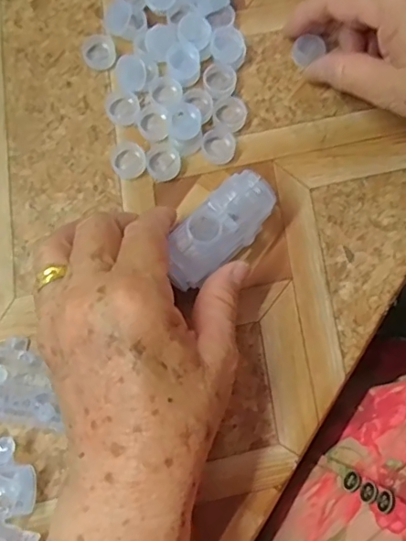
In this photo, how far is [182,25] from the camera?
32.5 cm

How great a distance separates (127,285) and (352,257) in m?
0.149

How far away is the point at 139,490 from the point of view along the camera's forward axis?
204 millimetres

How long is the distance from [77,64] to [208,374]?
0.724ft

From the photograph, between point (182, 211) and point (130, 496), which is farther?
point (182, 211)

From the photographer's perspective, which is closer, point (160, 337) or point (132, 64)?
point (160, 337)

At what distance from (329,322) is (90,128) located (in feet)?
0.603

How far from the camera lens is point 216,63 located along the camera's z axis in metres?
0.333

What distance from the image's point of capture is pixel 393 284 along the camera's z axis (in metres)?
0.302

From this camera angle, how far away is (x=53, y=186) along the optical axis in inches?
12.29

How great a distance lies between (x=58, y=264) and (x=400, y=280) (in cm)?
19.1

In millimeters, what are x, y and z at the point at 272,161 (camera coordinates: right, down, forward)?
(42, -66, 321)

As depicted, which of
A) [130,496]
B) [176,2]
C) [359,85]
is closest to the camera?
[130,496]

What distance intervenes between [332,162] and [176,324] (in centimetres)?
16.2

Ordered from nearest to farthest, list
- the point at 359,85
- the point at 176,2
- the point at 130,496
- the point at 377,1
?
the point at 130,496 < the point at 377,1 < the point at 359,85 < the point at 176,2

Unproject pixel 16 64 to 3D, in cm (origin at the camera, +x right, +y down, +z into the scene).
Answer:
(-11.7, -12.8, 33.3)

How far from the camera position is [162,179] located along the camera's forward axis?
31.5 cm

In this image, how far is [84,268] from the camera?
9.13 inches

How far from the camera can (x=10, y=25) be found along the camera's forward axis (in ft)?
1.115

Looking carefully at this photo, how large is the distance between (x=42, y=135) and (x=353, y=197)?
7.52 inches

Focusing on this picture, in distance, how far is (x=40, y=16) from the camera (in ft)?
1.126

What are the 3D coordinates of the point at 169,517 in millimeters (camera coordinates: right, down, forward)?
(-13, 98, 205)

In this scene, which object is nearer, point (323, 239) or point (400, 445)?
point (400, 445)
